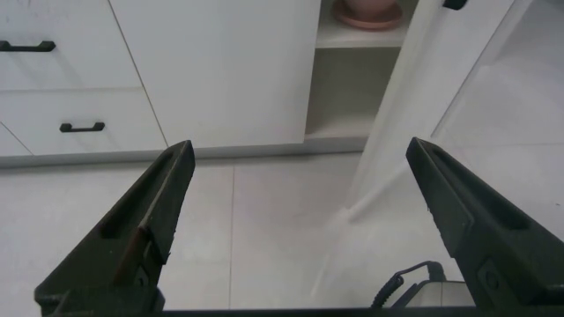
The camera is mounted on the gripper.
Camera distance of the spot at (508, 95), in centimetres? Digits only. 131.3
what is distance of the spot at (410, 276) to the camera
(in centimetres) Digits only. 71.2
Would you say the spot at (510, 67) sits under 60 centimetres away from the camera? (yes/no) no
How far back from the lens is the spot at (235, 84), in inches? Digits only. 26.8
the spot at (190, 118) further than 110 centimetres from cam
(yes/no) no
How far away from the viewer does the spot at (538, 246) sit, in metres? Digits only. 0.072
